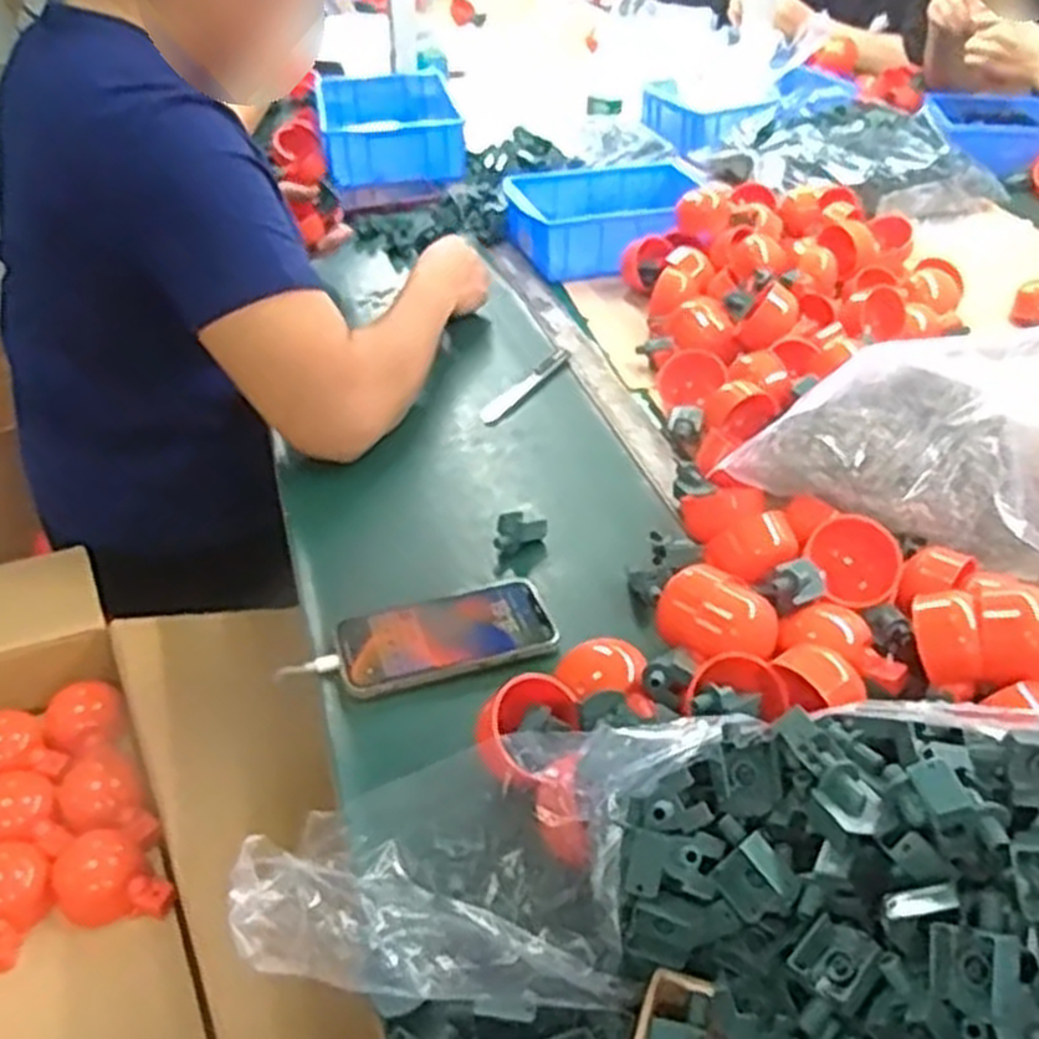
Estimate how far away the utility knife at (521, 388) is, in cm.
98.0
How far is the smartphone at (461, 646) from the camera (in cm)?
68.9
